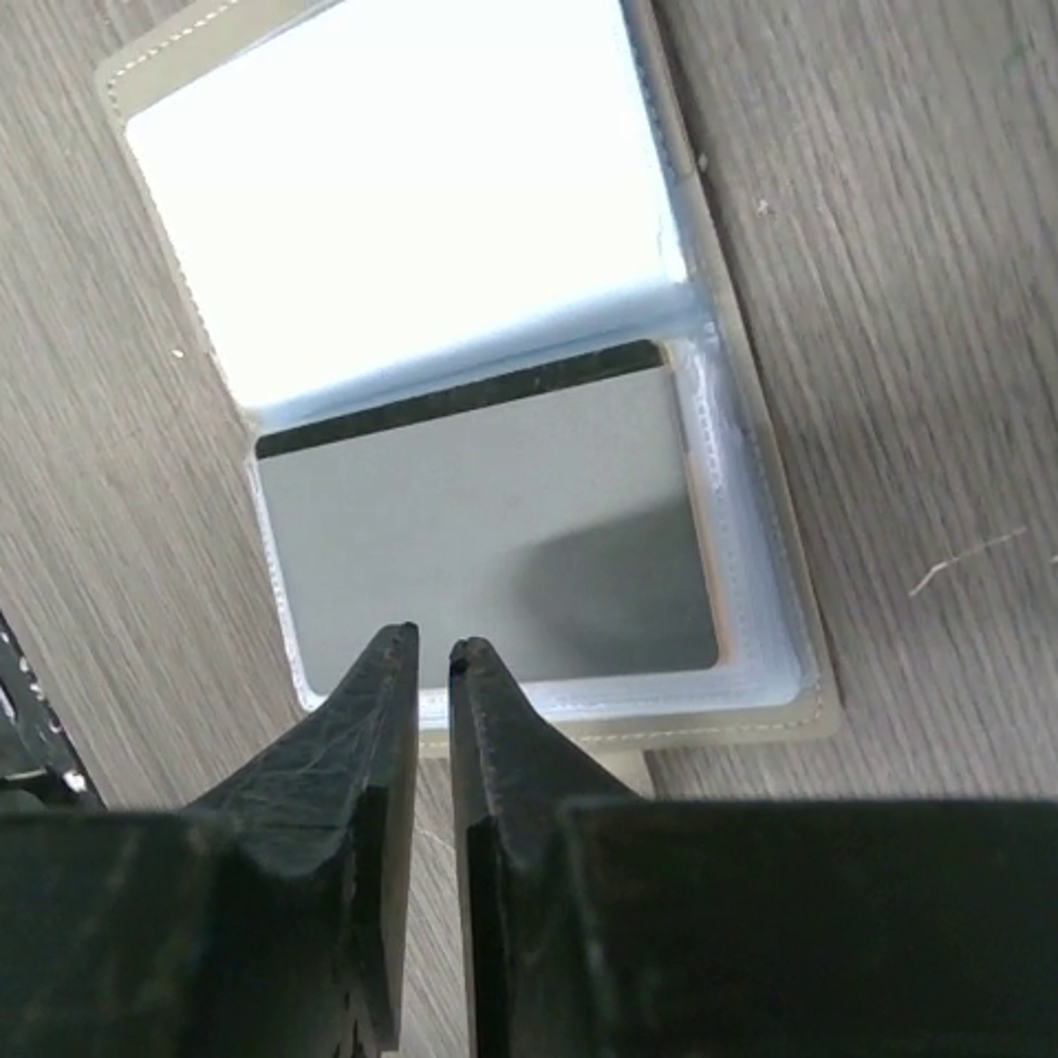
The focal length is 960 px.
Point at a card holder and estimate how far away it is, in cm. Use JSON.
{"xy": [411, 159], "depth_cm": 15.9}
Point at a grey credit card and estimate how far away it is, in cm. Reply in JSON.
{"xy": [477, 505], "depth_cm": 16.9}
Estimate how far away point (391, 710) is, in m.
0.11
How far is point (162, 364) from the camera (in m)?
0.22
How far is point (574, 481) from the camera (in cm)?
16.0
